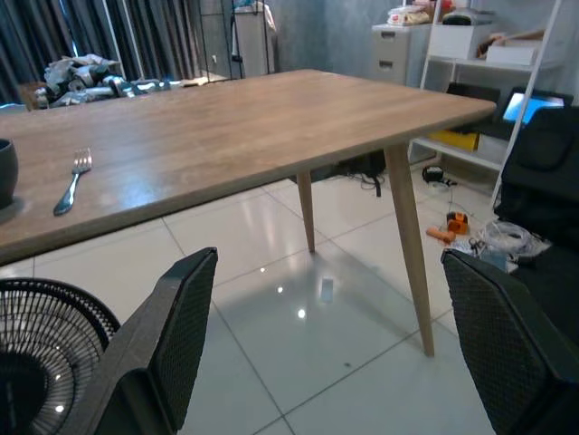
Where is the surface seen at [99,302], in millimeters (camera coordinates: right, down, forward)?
(-293, 140, 556)

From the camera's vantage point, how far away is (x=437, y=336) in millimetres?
1042

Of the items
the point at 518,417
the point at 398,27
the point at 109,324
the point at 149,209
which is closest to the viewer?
the point at 518,417

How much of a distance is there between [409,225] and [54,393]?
0.69 m

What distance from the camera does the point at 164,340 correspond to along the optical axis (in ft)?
0.23

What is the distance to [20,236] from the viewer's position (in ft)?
1.19

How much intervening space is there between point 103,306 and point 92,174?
20.5 centimetres

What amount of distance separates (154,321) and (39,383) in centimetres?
55.9

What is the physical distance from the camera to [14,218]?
39.4 cm

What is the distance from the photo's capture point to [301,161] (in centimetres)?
50.8

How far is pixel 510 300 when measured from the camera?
7.9cm

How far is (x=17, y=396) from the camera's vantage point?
18.68 inches

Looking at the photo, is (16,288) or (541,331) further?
(16,288)

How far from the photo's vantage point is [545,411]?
0.07m

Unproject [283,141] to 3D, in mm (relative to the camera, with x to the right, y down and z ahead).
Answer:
(-12, -109, 581)

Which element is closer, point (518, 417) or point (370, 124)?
point (518, 417)

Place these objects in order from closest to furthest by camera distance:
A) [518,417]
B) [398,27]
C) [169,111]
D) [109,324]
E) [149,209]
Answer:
[518,417]
[149,209]
[109,324]
[169,111]
[398,27]

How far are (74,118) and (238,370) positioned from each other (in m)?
0.74

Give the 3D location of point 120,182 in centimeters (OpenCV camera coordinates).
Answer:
(-22.0, -3.6, 47.1)

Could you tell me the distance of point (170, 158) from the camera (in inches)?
21.30

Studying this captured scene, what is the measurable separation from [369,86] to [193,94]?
45.7cm

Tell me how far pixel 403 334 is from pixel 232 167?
2.641 ft

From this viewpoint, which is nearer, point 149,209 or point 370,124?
point 149,209
